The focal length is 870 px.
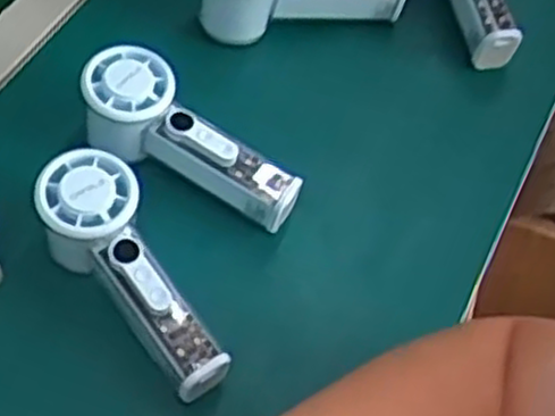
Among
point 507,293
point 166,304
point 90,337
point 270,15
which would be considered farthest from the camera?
point 507,293

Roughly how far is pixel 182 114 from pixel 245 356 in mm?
155

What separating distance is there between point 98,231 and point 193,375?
95 millimetres

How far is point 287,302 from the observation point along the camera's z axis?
21.85 inches

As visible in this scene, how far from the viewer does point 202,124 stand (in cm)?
53.6

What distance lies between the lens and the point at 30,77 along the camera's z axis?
0.61 metres

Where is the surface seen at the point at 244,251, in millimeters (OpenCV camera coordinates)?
(-21, 28, 554)

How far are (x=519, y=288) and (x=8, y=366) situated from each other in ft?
2.02

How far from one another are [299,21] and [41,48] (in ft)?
0.62

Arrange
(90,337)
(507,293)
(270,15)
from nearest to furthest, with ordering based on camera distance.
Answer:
1. (90,337)
2. (270,15)
3. (507,293)

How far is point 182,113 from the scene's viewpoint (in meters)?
0.54

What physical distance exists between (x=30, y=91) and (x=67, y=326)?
0.19 meters

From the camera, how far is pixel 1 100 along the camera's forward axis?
60.6cm

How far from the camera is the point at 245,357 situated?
1.778 feet

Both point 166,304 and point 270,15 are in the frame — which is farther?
point 270,15

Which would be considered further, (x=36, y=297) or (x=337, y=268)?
(x=337, y=268)

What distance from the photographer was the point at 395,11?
66.4cm

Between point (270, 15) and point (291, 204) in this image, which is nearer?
point (291, 204)

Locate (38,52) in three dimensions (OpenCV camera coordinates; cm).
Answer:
(-16.9, -10.9, 60.8)

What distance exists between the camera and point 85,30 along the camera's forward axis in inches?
24.15

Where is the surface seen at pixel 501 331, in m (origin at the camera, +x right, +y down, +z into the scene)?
(0.109, 0.060, 0.429)

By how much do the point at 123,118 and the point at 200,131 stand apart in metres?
0.05

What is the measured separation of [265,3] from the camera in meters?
0.61
